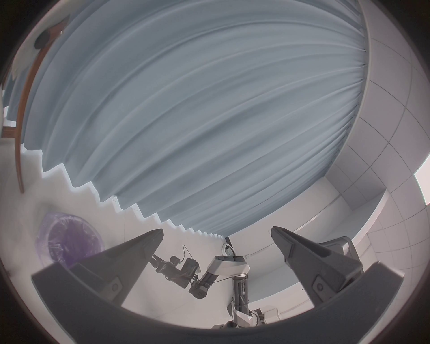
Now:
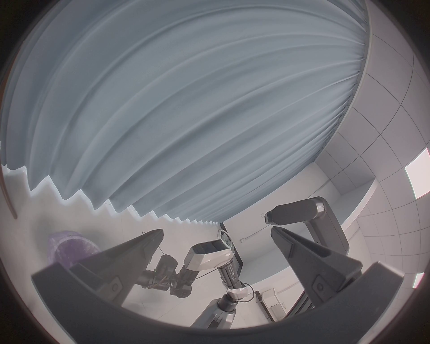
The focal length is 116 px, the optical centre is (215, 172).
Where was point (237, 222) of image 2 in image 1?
[243, 236]
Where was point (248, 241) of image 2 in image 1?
[253, 258]
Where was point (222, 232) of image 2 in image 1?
[227, 246]
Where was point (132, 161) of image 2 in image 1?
[141, 158]
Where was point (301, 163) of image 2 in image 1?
[311, 177]
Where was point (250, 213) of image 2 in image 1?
[257, 228]
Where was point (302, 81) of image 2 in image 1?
[303, 90]
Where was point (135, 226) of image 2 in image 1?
[137, 226]
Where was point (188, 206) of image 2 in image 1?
[192, 213]
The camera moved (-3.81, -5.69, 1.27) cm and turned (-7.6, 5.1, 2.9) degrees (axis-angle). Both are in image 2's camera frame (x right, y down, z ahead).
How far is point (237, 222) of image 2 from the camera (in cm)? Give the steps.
In image 1: (243, 236)
Lens distortion: too large to triangulate
Estimated depth ≈ 237.9 cm
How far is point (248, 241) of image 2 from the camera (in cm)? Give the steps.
In image 1: (253, 258)
Lens distortion: too large to triangulate
Estimated depth ≈ 214.5 cm
